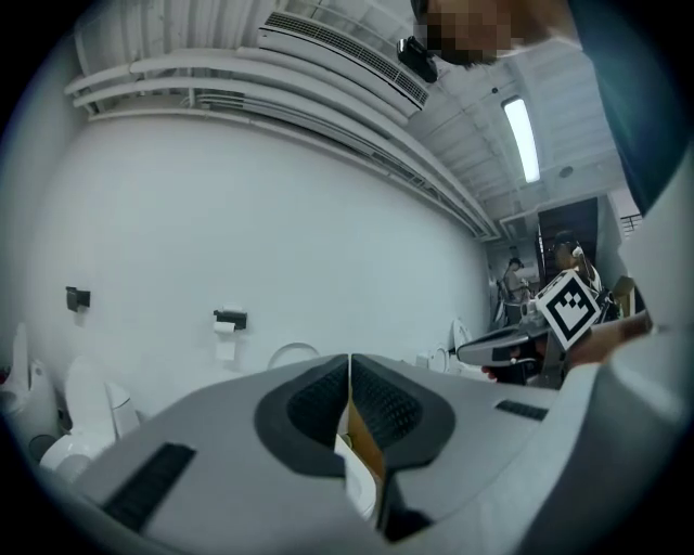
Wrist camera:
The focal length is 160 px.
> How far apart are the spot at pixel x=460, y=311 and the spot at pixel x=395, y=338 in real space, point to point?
1.44 m
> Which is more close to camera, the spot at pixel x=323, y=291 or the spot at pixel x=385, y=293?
the spot at pixel x=323, y=291
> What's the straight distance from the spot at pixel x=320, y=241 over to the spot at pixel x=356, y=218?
0.40 m
